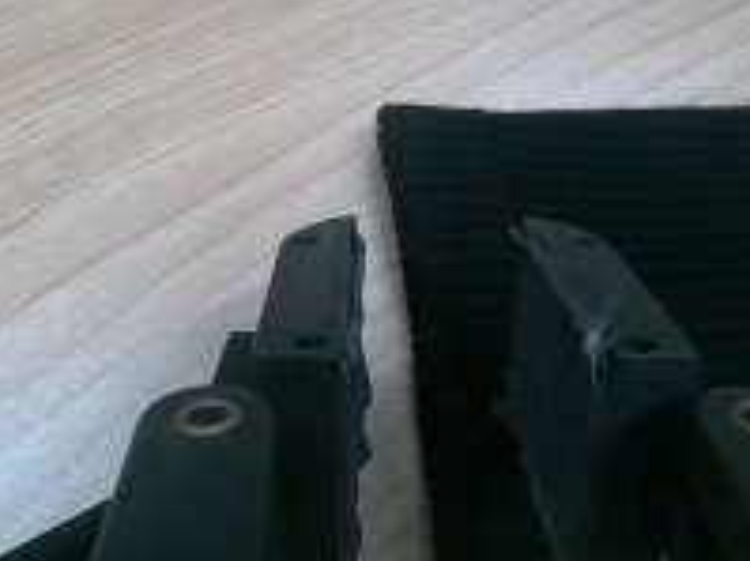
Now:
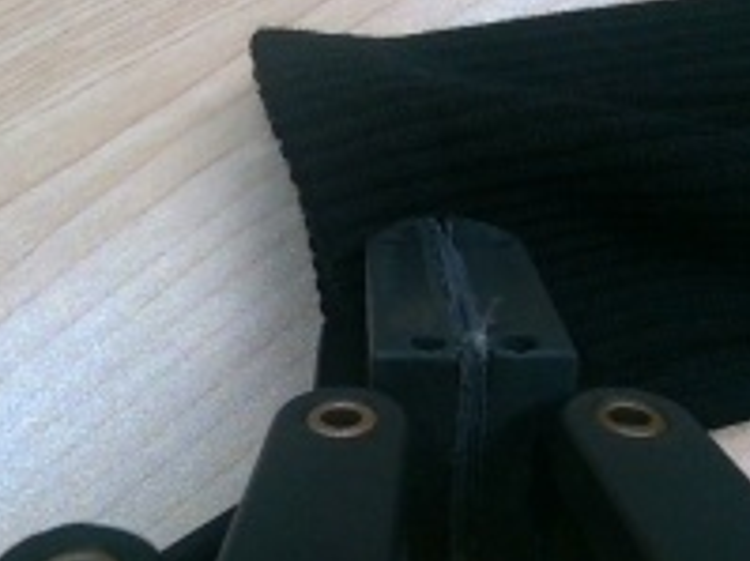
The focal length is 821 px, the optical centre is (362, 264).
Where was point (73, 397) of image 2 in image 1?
hidden
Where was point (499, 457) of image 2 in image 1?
moved
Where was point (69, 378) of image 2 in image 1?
hidden
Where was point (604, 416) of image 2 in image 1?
on the gripper
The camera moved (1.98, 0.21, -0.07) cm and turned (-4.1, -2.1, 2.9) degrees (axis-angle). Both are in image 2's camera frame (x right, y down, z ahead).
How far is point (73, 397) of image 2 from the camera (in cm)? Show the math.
Same point in image 1: hidden, so can't triangulate
Estimated depth ≈ 11.8 cm
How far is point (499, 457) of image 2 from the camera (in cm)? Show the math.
Same point in image 1: it moved, so can't triangulate
Estimated depth ≈ 7.8 cm
